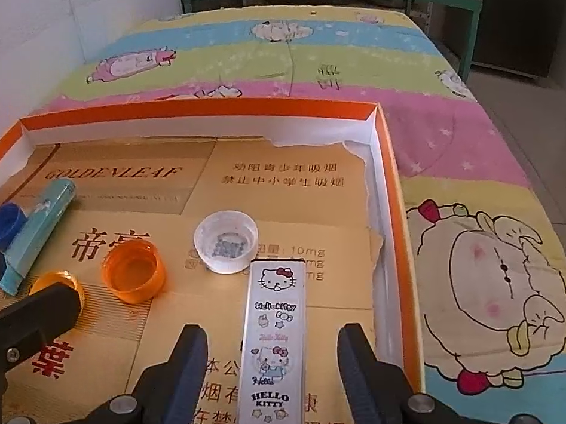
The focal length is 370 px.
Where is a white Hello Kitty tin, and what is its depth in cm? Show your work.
Position in the image: (274, 337)
Opposite edges: (241, 348), (304, 349)
Span in the image = √((304 − 241)² + (349 − 348)²) = 63 px
Real span ≈ 2.5 cm
Distance = focal length × real span / span in the image = 370 × 2.5 / 63 = 14.7 cm
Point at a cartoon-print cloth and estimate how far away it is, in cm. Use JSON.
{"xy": [516, 345], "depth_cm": 14.4}
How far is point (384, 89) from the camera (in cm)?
31.5
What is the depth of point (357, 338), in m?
0.109
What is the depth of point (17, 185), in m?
0.238
